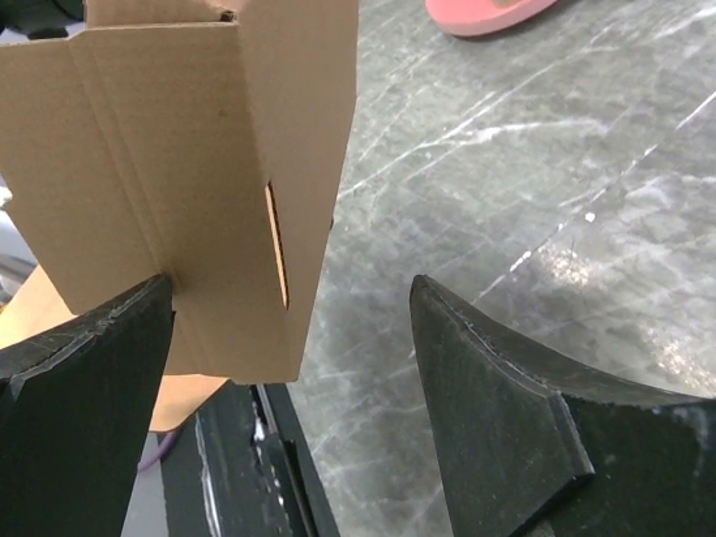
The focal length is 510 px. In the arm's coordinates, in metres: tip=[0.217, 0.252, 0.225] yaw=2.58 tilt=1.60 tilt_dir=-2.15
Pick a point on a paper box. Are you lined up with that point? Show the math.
Paper box: at (170, 141)
Going straight down, the gripper lands at: (554, 467)
Gap right in the picture ≈ 0.006 m, ignoring height (the point only appears left of the landing spot because of the viewpoint)
Gap up in the picture ≈ 0.012 m
Picture right, in the arm's axes = (cos(yaw), sin(yaw)) = (cos(2.58), sin(2.58)) = (-0.846, 0.533)
Picture up, in the arm's axes = (-sin(yaw), cos(yaw)) = (-0.533, -0.846)
Move = gap right · picture right + gap up · picture up = 0.006 · (-0.846, 0.533) + 0.012 · (-0.533, -0.846) = (-0.011, -0.007) m
New position = tip + move = (0.217, 0.252) + (-0.011, -0.007) = (0.206, 0.245) m
Length of the move = √((-0.011)² + (-0.007)²) = 0.013 m
Lined up (within 0.02 m)? 0.013 < 0.02, so yes
